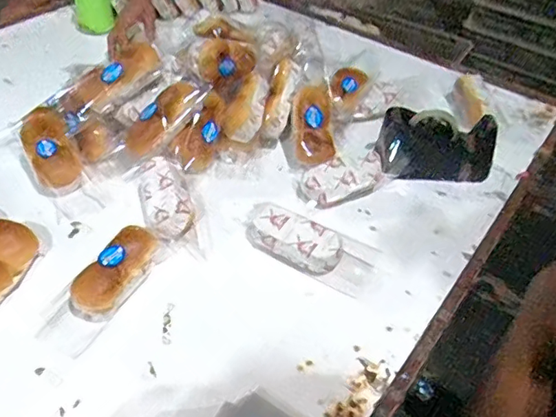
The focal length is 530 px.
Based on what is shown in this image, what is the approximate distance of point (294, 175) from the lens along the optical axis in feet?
3.027

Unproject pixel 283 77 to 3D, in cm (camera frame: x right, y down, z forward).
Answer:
(0.9, -22.9, 92.2)

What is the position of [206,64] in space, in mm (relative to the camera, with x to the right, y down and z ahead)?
(-124, -249, 911)

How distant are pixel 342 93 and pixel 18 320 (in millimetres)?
641

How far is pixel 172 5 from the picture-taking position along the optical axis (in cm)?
132.7

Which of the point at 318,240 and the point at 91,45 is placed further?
the point at 91,45

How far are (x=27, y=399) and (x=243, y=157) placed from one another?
49.9 cm

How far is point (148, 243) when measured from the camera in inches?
29.73

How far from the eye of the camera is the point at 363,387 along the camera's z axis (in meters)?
0.660

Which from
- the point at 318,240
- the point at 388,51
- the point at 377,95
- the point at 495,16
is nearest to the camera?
the point at 318,240

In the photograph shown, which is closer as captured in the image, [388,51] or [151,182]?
[151,182]

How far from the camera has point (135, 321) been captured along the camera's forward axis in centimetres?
70.4

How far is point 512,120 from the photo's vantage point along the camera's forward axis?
1064 millimetres

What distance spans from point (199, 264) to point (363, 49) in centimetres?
67.7

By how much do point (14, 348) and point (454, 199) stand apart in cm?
71.2

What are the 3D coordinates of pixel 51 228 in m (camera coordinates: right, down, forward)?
(-0.348, 0.031, 0.810)

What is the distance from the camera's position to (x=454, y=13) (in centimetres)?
163.1

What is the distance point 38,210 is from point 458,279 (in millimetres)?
658

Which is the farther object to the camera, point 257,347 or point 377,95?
point 377,95

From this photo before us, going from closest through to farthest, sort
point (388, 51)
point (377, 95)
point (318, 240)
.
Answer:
point (318, 240)
point (377, 95)
point (388, 51)

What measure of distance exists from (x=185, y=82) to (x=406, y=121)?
38.5cm

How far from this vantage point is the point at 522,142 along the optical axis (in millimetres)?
1041

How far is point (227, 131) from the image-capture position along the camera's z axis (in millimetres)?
896
